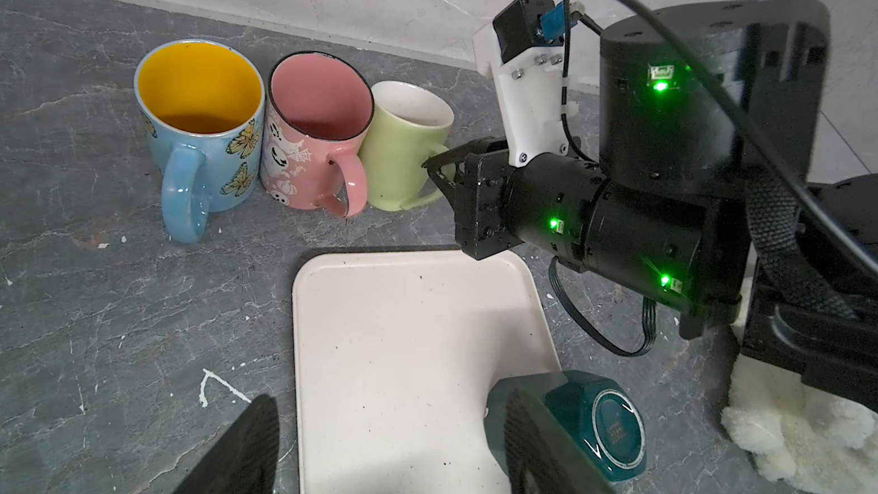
**In this photo, is the pink mug on the left or the right side of the gripper?
[A] right [B] left**
B

**For the pink mug at pixel column 321, row 94 to reach the location of the handle at pixel column 182, row 204, what distances along the camera's left/right, up/down and forward/back are needed?
[A] 76 mm to the left / 95 mm down / 93 mm back [B] 76 mm to the right / 95 mm down / 93 mm back [C] 76 mm to the right / 95 mm up / 93 mm back [D] 76 mm to the left / 95 mm up / 93 mm back**
A

